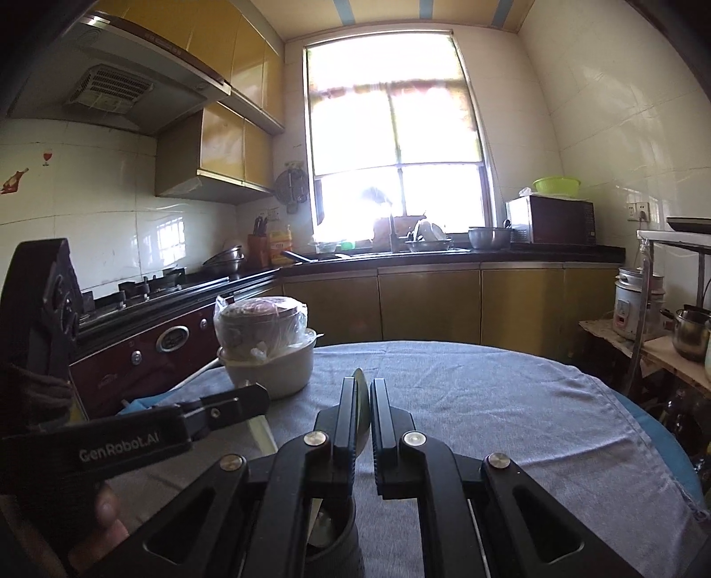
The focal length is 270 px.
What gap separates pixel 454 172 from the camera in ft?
4.996

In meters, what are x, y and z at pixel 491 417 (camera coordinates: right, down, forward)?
(0.180, 0.142, 0.324)

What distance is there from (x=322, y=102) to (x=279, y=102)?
30.5 cm

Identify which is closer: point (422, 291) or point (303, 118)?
point (422, 291)

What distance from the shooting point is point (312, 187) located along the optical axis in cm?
161.6

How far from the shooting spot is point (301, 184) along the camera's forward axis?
1596 millimetres

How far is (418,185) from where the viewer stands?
5.187ft

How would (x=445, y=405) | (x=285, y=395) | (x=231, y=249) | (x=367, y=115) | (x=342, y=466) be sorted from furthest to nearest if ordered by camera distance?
(x=367, y=115) > (x=231, y=249) > (x=285, y=395) > (x=445, y=405) > (x=342, y=466)

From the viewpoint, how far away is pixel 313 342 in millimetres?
459

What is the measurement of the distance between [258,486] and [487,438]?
309 millimetres

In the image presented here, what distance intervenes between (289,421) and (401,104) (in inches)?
75.79

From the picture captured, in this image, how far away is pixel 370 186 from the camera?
1.396m

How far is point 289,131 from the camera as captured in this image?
59.45 inches

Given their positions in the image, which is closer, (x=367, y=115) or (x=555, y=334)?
(x=555, y=334)

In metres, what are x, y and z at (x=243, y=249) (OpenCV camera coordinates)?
(-0.714, -0.394, 1.531)

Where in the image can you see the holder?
(331, 540)

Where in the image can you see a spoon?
[361,403]

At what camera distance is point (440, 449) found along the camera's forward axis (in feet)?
0.242

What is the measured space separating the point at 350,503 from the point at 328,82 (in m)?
2.209
